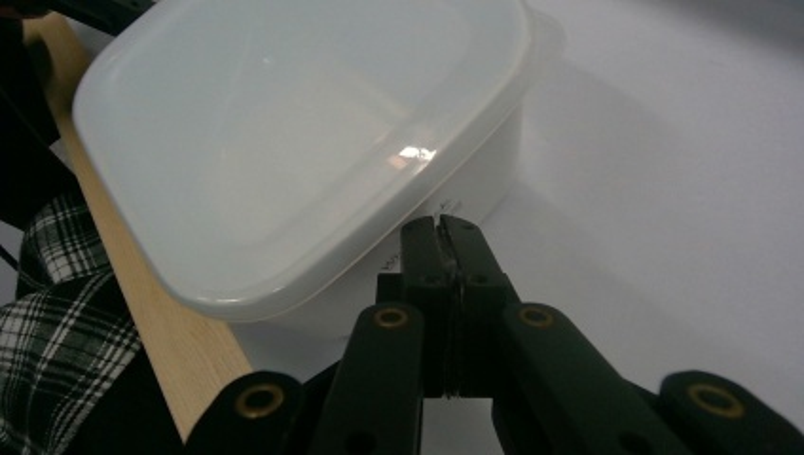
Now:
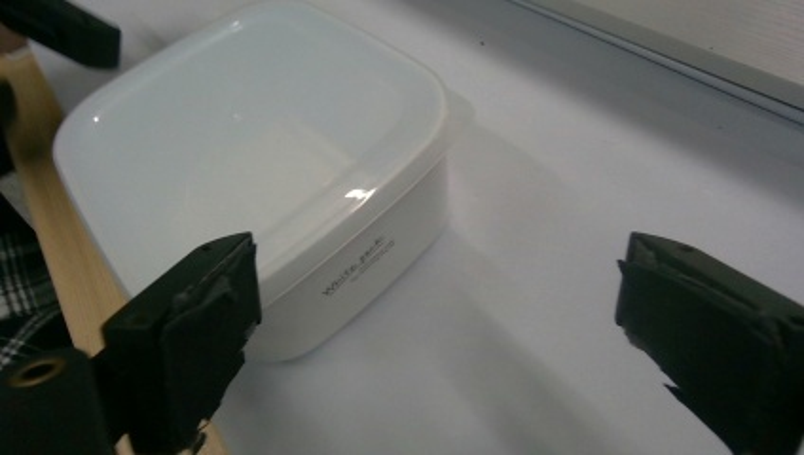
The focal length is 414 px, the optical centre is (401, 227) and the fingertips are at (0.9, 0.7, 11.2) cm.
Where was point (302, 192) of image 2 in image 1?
[351, 152]
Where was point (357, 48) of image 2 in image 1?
out of view
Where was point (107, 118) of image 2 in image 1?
[126, 71]
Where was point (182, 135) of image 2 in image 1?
[210, 88]
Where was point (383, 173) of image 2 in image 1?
[450, 124]
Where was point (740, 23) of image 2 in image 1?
out of view
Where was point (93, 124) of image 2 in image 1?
[113, 79]
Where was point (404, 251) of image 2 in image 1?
[473, 210]
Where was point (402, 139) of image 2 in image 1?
[472, 79]
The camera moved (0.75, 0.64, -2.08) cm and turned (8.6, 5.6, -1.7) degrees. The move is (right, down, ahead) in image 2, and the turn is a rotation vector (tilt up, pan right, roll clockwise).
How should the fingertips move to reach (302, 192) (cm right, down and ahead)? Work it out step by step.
Match in image 1: (351, 152)
Lens distortion: small
With the camera's turn undone = (351, 152) rotated by (-8.6, -5.6, 1.7) degrees = (312, 212)
Shift in y = 212 − 192 = 20 px
Pixels from centre = 212 − 227 = -15 px
Depth = (focal length × move down − pixels from centre × move ahead) ÷ shift = (414 × 0.64 − (-15) × (-2.08)) ÷ 20 = (264.96 − 31.2) ÷ 20 = 233.76 ÷ 20 = 11.7 cm
Right of the camera = (x − centre x) × depth ÷ focal length = (302 − 401) × 11.7 ÷ 414 = -2.8 cm
Down from the camera = (y − centre y) × depth ÷ focal length = (192 − 227) × 11.7 ÷ 414 = -1.0 cm
From the fingertips = (right, down, depth) − fingertips = (-2.8, -1.0, 11.7) − (0.9, 0.7, 11.2) = (-3.7, -1.7, 0.5) cm
Would the fingertips close on that exact spot? maybe
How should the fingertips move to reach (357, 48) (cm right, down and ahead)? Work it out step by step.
Match in image 1: out of view, so can't triangulate
Depth by eye ≈ 14.5 cm
Right of the camera = (x − centre x) × depth ÷ focal length = (357 − 401) × 14.5 ÷ 414 = -1.5 cm
Down from the camera = (y − centre y) × depth ÷ focal length = (48 − 227) × 14.5 ÷ 414 = -6.3 cm
From the fingertips = (right, down, depth) − fingertips = (-1.5, -6.3, 14.5) − (0.9, 0.7, 11.2) = (-2.4, -7.0, 3.3) cm
Would the fingertips close on that exact spot? no
